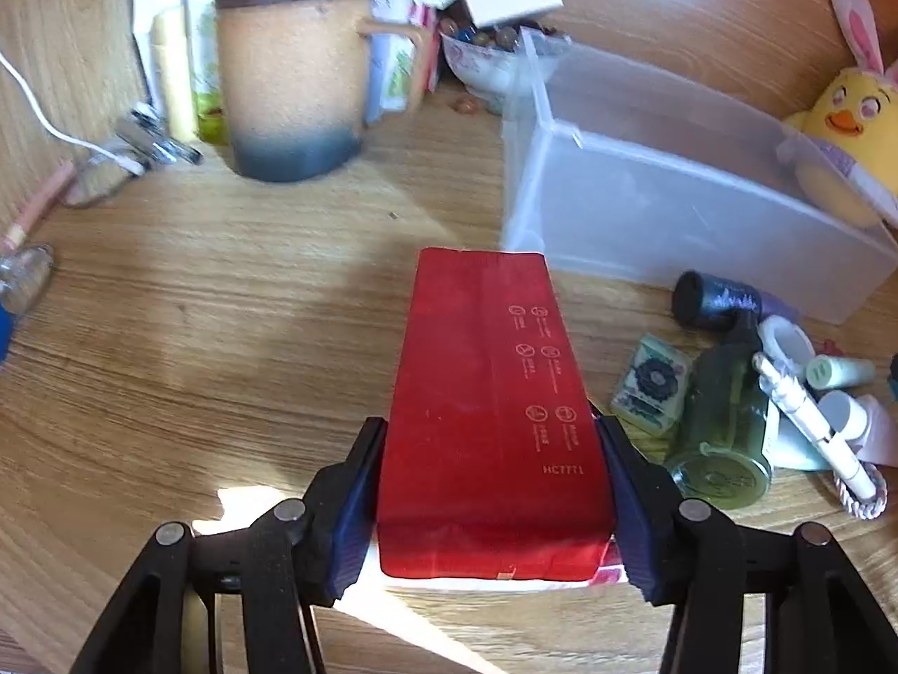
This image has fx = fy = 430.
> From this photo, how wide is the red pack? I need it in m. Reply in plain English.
The true width of the red pack is 0.051 m.
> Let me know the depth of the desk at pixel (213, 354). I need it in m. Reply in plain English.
Along the camera's viewing axis, the desk is 0.145 m out.
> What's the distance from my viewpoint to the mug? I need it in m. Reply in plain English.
The mug has a depth from the camera of 0.168 m.
